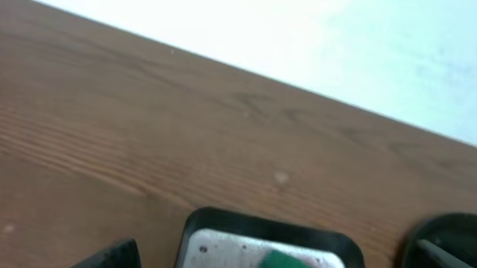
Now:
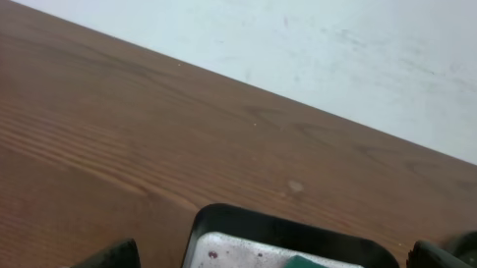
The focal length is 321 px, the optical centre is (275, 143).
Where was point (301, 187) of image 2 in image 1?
[286, 178]
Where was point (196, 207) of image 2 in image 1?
[189, 205]
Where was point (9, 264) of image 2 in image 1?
[35, 265]
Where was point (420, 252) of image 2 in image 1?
on the gripper
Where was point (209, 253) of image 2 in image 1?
[200, 248]
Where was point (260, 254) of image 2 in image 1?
[244, 246]
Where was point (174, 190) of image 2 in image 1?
[170, 189]
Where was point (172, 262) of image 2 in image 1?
[169, 256]
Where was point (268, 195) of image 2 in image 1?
[255, 188]
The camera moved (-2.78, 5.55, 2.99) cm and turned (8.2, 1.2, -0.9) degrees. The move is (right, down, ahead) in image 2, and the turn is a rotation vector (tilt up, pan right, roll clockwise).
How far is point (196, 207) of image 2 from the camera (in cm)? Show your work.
In image 1: (189, 205)
Lens distortion: small
Corrected for the turn = (189, 205) rotated by (-8.2, -1.2, 0.9) degrees = (177, 253)
Parallax in y = 253 - 207 = 46 px
Pixels from centre = 253 - 143 = 110 px
Depth = (focal length * move down - pixels from centre * move ahead) / parallax = (321 * 5.55 - 110 * 2.99) / 46 = (1781.55 - 328.9) / 46 = 1452.65 / 46 = 31.6 cm
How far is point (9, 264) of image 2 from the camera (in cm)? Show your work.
In image 1: (35, 265)
Lens distortion: small
Corrected for the turn = (35, 265) rotated by (-8.2, -1.2, 0.9) degrees = (5, 319)
Parallax in y = 319 - 264 = 55 px
Pixels from centre = 319 - 143 = 176 px
Depth = (focal length * move down - pixels from centre * move ahead) / parallax = (321 * 5.55 - 176 * 2.99) / 55 = (1781.55 - 526.24) / 55 = 1255.31 / 55 = 22.8 cm
